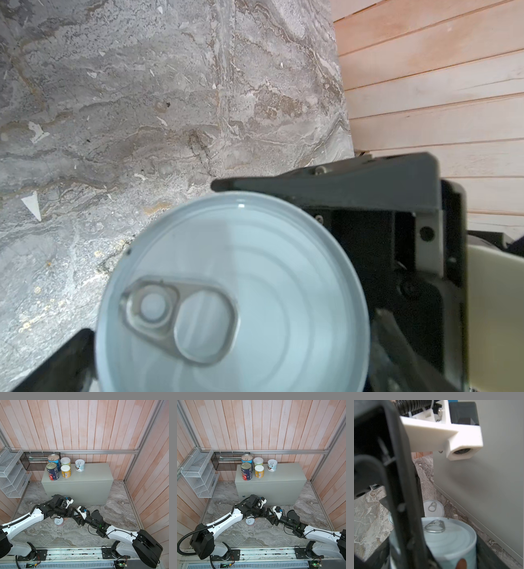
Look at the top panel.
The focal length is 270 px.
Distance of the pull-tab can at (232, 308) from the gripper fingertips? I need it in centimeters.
2.5

